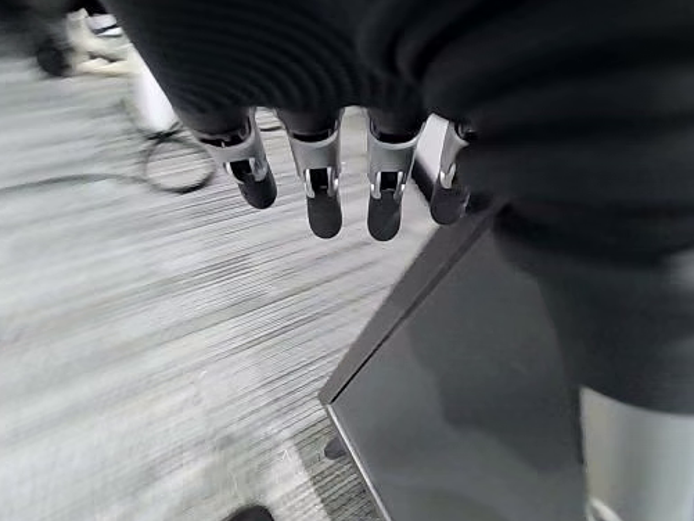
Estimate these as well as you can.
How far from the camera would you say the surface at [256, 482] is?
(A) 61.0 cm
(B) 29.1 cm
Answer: (A) 61.0 cm
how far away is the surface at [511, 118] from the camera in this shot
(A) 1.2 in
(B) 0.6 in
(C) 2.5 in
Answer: (C) 2.5 in
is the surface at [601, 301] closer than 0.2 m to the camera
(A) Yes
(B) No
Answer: (A) Yes
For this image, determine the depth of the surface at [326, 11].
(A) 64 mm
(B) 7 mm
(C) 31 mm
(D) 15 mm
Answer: (A) 64 mm
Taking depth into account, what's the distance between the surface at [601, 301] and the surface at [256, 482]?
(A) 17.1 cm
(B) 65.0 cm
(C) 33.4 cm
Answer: (B) 65.0 cm
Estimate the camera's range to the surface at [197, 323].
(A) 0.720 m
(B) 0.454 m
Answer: (A) 0.720 m
